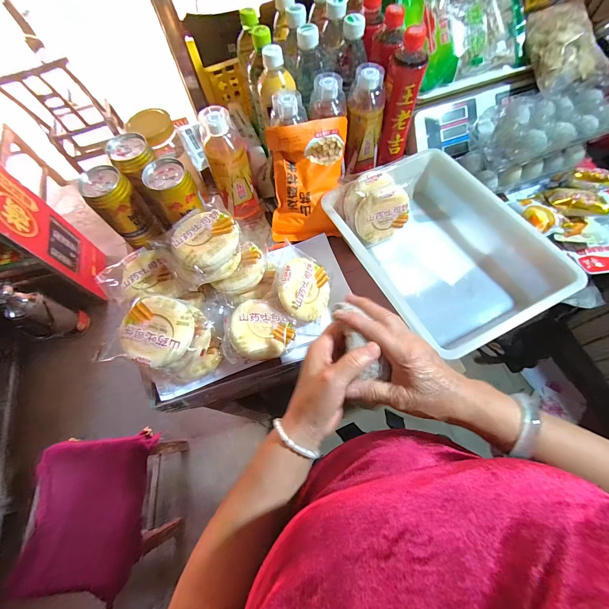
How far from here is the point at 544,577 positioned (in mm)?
146

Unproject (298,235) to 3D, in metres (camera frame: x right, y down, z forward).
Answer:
(-0.012, -0.128, 0.550)

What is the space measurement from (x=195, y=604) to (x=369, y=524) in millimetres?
180

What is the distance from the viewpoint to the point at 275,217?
0.541 metres

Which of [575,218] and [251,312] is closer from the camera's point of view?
[251,312]

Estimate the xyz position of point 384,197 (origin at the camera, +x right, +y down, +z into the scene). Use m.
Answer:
(0.125, -0.168, 0.462)

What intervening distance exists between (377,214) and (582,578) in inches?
17.28

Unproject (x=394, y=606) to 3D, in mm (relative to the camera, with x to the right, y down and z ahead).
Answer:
(46, 155, 151)

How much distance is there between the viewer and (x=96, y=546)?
73.8 centimetres

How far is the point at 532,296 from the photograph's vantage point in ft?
1.514

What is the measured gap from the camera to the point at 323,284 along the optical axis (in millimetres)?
481

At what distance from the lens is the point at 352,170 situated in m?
0.604

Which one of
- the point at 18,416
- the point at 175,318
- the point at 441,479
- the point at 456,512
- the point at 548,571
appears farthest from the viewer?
the point at 18,416

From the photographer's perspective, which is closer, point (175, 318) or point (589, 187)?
point (175, 318)

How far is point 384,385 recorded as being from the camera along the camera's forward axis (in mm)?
288

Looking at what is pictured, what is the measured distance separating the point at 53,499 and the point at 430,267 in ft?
3.527

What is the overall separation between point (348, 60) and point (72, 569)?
1240 millimetres

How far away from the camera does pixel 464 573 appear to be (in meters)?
0.155

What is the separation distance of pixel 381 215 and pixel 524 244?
0.719 ft

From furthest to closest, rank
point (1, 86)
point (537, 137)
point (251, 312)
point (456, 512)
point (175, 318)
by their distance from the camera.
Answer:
point (1, 86) > point (537, 137) > point (251, 312) > point (175, 318) > point (456, 512)

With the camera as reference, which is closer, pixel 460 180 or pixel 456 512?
pixel 456 512

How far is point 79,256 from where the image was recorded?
1425 mm

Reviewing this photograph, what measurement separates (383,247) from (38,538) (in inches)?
42.07
